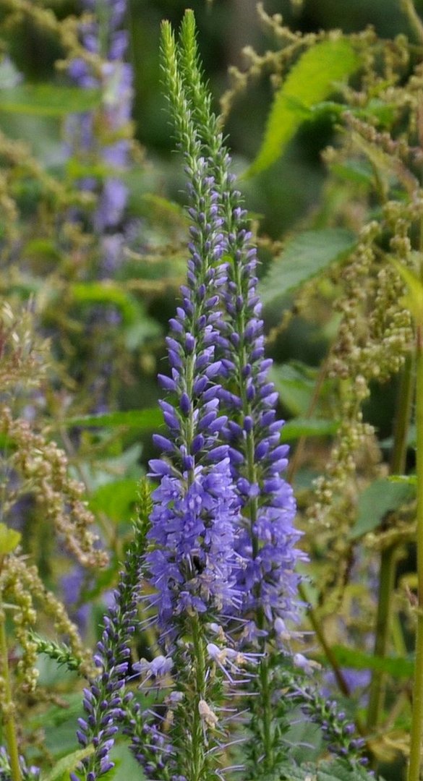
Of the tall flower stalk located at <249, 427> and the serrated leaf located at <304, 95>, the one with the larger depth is the serrated leaf.
